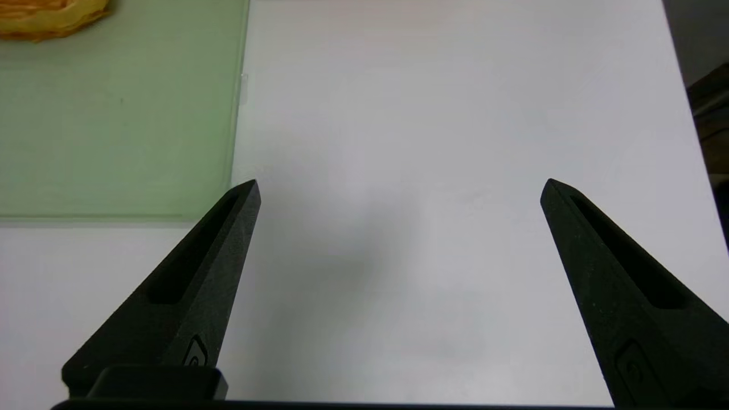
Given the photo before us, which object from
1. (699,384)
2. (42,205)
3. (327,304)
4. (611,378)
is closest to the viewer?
(699,384)

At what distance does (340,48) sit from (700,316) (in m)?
0.333

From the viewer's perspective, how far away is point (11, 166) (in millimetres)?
309

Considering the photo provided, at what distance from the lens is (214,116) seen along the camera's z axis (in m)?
0.322

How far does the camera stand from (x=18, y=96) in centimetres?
32.7

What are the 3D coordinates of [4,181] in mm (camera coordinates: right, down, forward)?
(-302, -22, 306)

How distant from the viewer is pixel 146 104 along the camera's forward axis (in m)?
0.325

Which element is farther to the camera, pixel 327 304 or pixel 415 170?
pixel 415 170

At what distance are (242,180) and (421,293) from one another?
172 millimetres

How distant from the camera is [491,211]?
300 millimetres

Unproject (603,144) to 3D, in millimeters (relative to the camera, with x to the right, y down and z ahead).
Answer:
(204, -54, 317)

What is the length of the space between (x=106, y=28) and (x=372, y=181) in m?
0.295

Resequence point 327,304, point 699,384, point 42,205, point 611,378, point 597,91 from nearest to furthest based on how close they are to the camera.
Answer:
point 699,384
point 611,378
point 327,304
point 42,205
point 597,91

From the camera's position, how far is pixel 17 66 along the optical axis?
1.099ft

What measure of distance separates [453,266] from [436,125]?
0.122m

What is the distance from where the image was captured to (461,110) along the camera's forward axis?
0.326 m

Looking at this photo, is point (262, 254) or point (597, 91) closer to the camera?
point (262, 254)

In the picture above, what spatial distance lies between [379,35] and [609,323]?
32.8cm

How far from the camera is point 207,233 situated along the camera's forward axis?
3.63 inches

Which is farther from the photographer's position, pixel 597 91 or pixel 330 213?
pixel 597 91

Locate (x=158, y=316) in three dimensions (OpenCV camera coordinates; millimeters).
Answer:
(-39, 21, 69)

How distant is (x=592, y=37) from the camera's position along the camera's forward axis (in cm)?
34.8

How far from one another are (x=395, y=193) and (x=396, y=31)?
162 millimetres
